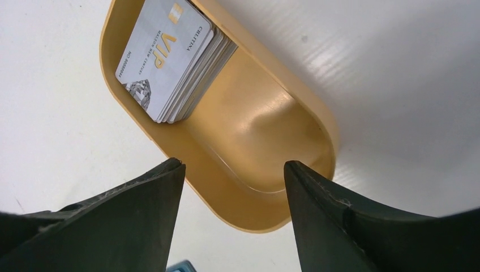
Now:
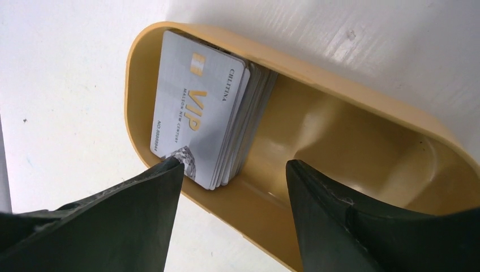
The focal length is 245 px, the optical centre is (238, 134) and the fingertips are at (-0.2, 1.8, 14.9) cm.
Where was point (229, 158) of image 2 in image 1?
[180, 101]
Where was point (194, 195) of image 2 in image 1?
[142, 123]
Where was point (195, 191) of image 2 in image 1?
[144, 119]
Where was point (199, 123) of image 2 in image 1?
[163, 63]
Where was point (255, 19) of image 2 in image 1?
out of view
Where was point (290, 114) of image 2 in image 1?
[239, 83]
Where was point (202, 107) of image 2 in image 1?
[169, 50]
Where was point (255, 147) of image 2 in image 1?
[205, 101]
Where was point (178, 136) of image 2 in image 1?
[143, 70]
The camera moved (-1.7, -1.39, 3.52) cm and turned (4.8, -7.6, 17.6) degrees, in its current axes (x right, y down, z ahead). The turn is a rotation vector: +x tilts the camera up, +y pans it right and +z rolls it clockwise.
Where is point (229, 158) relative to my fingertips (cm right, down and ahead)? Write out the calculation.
Same point in image 1: (180, 101)
Lens distortion: small
With the camera's turn undone = (180, 101) rotated by (-4.8, 7.6, -17.6) degrees = (209, 136)
Shift in y = 136 - 158 = -22 px
Pixels from centre = 136 - 134 = 2 px
Depth = (focal length * move down - pixels from centre * move ahead) / shift = (245 * (-1.39) - 2 * 3.52) / (-22) = (-340.55 - 7.04) / (-22) = -347.59 / (-22) = 15.8 cm
Right of the camera = (x - centre x) * depth / focal length = (229 - 238) * 15.8 / 245 = -0.6 cm
Down from the camera = (y - centre y) * depth / focal length = (158 - 134) * 15.8 / 245 = 1.5 cm
Offset = (right, down, depth) - fingertips = (-0.6, 1.5, 15.8) - (-0.2, 1.8, 14.9) = (-0.4, -0.3, 0.9) cm
If I closed now, would that point be between the fingertips? maybe
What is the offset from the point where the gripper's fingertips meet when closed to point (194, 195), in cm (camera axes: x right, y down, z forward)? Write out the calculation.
Same point in image 1: (142, 123)
Lens distortion: small
With the camera's turn undone = (142, 123) rotated by (-4.8, 7.6, -17.6) degrees = (181, 167)
Shift in y = 167 - 195 = -28 px
Pixels from centre = 167 - 134 = 33 px
Depth = (focal length * move down - pixels from centre * move ahead) / shift = (245 * (-1.39) - 33 * 3.52) / (-28) = (-340.55 - 116.16) / (-28) = -456.71 / (-28) = 16.3 cm
Right of the camera = (x - centre x) * depth / focal length = (194 - 238) * 16.3 / 245 = -2.9 cm
Down from the camera = (y - centre y) * depth / focal length = (195 - 134) * 16.3 / 245 = 4.1 cm
Offset = (right, down, depth) - fingertips = (-2.9, 4.1, 16.3) - (-0.2, 1.8, 14.9) = (-2.7, 2.3, 1.4) cm
If I closed now, would that point be between the fingertips? no
